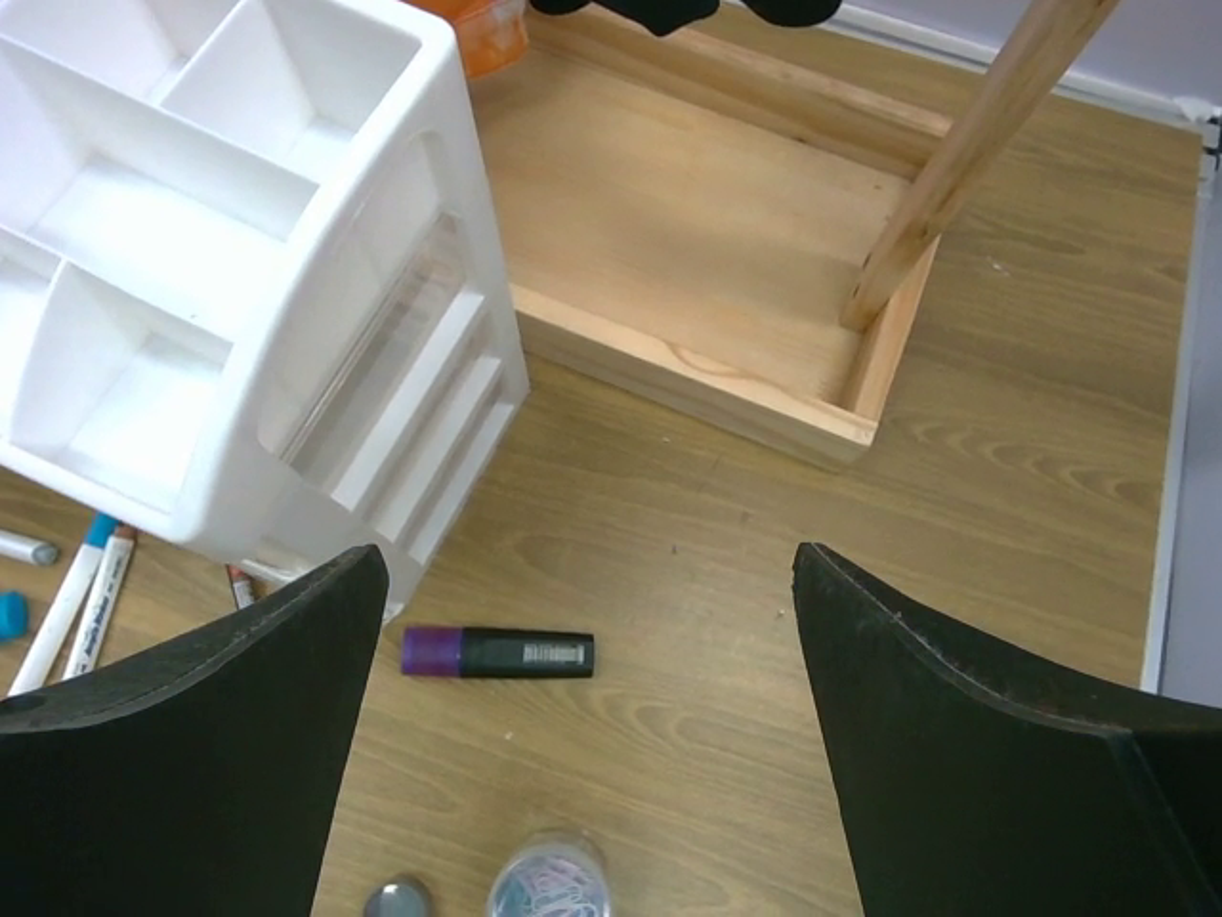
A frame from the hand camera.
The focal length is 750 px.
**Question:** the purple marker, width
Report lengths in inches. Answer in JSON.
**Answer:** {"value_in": 1.0}

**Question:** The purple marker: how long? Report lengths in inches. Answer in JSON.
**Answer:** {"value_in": 4.1}

